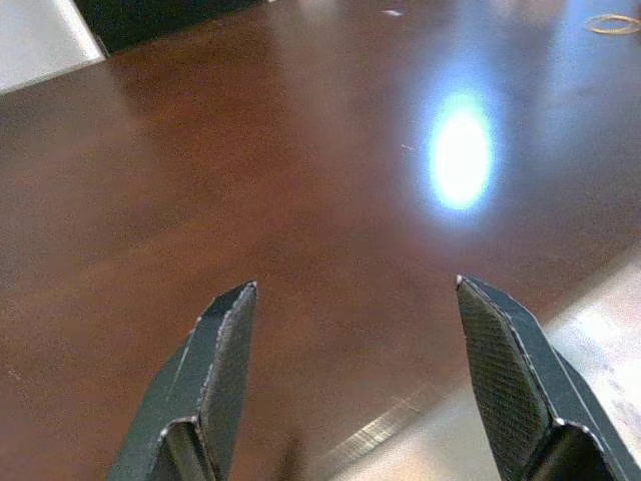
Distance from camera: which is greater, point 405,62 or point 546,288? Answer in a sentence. Point 405,62 lies farther out.
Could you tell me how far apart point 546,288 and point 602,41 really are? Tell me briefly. Approximately 31.4 cm.
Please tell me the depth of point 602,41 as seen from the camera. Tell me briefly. 37.9 cm, roughly.
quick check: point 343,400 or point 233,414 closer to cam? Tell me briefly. Point 233,414, by the look of it.
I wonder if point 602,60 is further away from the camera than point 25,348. yes
